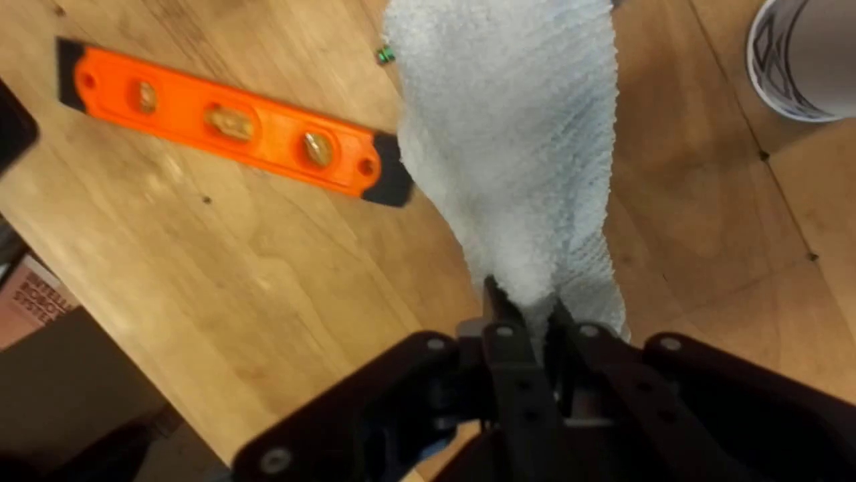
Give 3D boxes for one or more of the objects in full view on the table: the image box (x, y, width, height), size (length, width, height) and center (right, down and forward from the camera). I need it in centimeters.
orange spirit level: [57, 38, 356, 168]; [22.5, 4.1, 1.8]; [-11.8, -7.3, 30.2] cm

